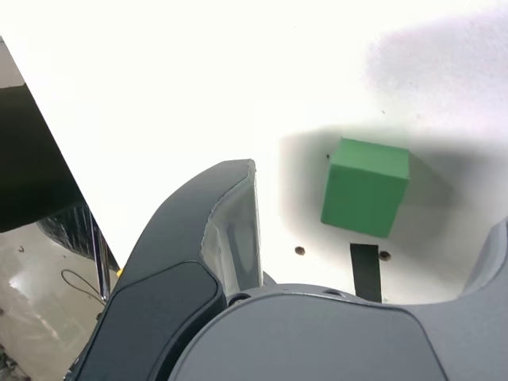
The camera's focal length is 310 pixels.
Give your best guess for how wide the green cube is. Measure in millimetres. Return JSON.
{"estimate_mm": 39}

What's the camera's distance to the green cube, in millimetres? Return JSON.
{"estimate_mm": 161}

